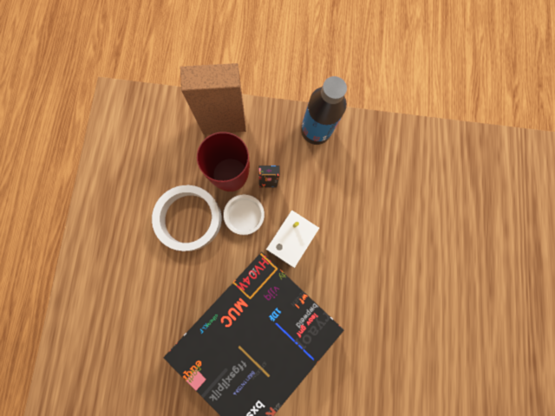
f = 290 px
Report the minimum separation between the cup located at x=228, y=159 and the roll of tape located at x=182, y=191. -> 15 millimetres
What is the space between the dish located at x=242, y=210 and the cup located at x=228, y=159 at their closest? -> 9 millimetres
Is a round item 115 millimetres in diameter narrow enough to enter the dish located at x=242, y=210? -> no
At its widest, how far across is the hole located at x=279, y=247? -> 10 millimetres
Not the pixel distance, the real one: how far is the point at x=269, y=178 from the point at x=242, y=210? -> 79 millimetres
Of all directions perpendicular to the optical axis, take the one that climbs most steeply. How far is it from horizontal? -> 9°
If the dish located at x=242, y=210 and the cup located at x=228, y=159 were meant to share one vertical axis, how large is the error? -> 69 millimetres
